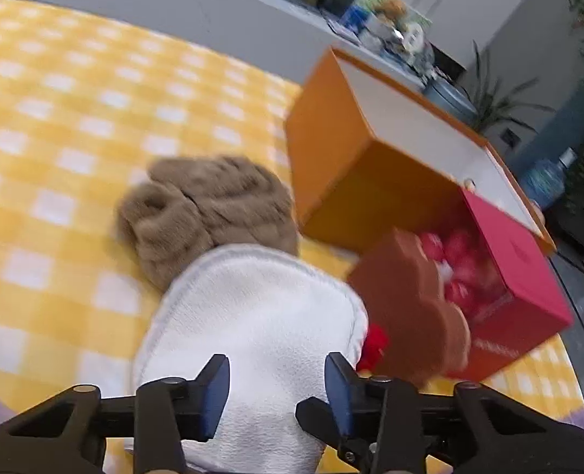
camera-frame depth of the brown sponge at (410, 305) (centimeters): 28.1
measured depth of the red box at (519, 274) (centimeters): 27.7
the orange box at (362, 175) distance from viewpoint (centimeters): 32.1
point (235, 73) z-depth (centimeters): 53.6
